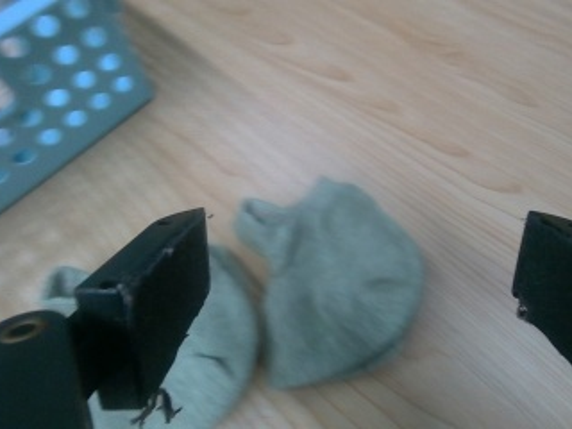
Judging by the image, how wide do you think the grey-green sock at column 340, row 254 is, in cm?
about 6.4cm

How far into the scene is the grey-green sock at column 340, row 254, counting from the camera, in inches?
about 6.8in

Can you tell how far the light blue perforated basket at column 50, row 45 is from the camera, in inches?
about 6.3in

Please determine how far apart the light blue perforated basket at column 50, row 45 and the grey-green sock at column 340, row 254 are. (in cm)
about 15.1cm

